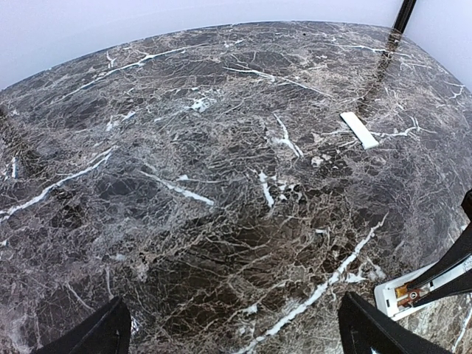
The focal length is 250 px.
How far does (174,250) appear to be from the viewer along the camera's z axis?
209 millimetres

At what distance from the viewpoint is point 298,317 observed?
0.179 meters

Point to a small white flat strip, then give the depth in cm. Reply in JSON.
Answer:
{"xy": [359, 129], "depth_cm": 29.8}

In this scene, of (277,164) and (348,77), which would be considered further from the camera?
(348,77)

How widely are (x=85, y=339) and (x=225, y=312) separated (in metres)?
0.142

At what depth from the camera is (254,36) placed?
0.433 metres

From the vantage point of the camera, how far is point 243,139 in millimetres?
281

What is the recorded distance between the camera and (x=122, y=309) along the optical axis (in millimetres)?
87

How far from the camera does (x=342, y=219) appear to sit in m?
0.230

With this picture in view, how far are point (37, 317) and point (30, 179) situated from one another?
0.162 metres

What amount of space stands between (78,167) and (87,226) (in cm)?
7.6

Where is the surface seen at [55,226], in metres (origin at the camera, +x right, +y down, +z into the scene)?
(-0.178, 0.049, 0.212)

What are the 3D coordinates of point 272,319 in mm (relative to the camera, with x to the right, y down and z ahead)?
(33, 113, 179)

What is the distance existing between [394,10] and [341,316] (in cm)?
92.2

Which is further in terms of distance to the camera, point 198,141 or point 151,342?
point 198,141

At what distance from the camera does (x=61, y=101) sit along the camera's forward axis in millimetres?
318

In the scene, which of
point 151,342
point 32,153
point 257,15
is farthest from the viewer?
point 257,15

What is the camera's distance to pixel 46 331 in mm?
155
